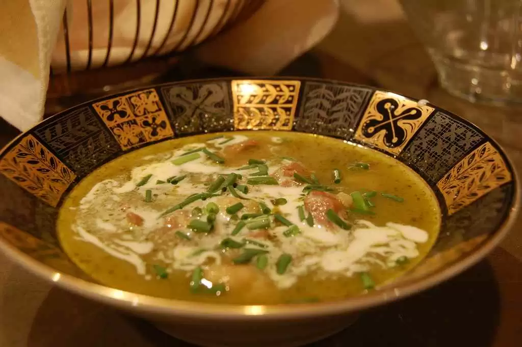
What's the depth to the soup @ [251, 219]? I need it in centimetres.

32.9

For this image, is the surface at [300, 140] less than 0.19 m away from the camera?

no

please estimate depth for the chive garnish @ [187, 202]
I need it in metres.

0.344

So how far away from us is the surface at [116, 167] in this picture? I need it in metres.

0.391

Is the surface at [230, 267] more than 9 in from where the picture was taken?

yes

